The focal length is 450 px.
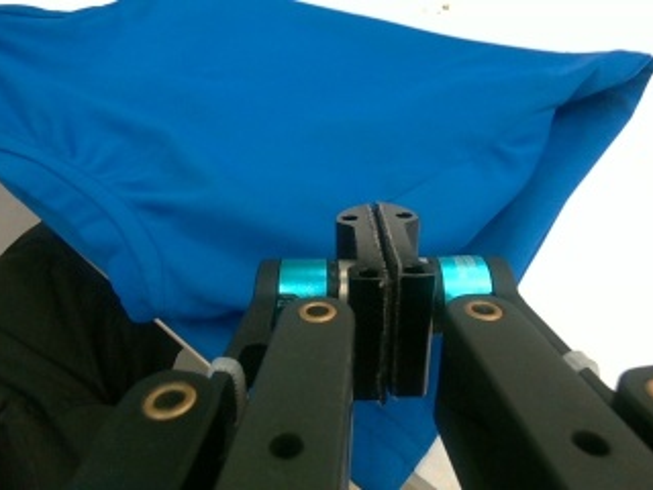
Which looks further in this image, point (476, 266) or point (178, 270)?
point (178, 270)

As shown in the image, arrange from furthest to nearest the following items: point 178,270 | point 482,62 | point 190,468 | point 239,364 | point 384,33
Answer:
point 384,33
point 482,62
point 178,270
point 239,364
point 190,468

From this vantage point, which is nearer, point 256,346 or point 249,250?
point 256,346

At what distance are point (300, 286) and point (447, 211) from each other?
11.2 cm

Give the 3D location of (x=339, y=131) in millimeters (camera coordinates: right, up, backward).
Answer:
(6, 55, -214)

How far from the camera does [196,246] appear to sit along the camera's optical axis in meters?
0.18

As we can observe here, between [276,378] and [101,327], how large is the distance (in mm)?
383

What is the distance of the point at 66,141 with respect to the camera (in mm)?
225

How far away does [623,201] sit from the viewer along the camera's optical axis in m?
0.17

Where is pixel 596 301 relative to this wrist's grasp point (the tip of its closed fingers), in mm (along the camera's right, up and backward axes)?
(84, -13, -39)

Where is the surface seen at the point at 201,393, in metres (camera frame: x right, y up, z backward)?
(-0.016, -0.019, -0.058)

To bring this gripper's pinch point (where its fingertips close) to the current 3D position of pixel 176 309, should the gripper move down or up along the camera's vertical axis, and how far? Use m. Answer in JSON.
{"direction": "down", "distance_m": 0.019}

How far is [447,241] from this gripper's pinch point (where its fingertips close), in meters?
0.08

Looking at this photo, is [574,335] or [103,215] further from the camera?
[103,215]

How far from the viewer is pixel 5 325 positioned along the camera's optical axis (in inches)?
13.98

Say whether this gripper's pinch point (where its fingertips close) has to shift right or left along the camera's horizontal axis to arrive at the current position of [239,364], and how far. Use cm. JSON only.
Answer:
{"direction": "left", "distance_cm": 2.3}

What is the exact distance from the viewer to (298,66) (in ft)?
0.81

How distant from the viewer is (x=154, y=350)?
40.1 cm

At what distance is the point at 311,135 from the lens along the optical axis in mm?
216

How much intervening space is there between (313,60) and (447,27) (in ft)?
0.29

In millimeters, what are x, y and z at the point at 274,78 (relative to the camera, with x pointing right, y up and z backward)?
(-29, 91, -243)

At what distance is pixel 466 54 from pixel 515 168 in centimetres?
8.2

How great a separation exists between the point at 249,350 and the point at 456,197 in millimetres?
136

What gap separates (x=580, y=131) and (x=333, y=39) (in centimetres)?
14.2

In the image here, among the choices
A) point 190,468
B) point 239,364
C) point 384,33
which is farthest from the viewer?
point 384,33

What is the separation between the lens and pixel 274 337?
67 millimetres

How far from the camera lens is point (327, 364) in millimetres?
61
